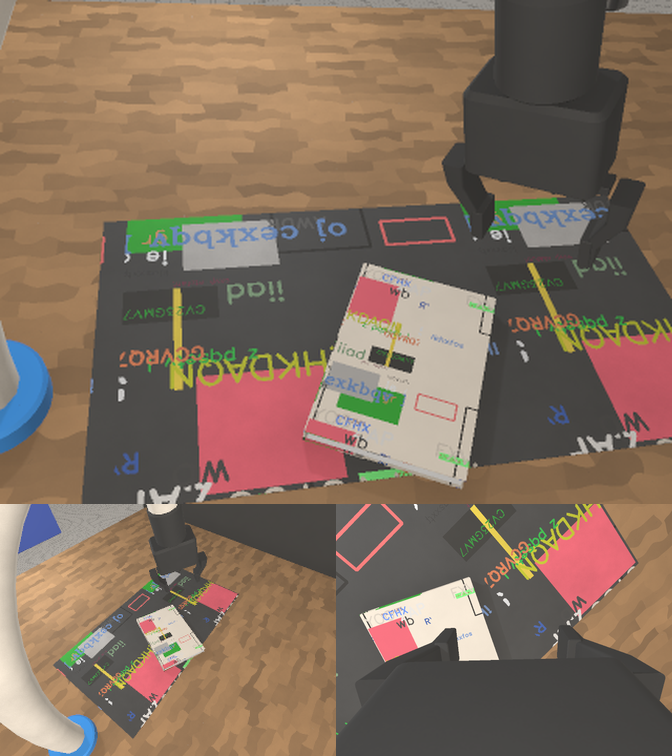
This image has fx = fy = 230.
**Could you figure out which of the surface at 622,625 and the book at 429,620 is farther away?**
the surface at 622,625

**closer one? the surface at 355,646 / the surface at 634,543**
the surface at 355,646

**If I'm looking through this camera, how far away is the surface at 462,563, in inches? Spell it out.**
ten inches

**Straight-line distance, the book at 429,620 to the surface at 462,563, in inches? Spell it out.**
three inches

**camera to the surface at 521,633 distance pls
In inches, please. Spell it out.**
twelve inches

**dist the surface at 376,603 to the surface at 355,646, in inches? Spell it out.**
two inches

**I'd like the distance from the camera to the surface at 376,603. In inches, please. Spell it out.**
ten inches

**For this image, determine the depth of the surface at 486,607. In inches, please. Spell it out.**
eleven inches

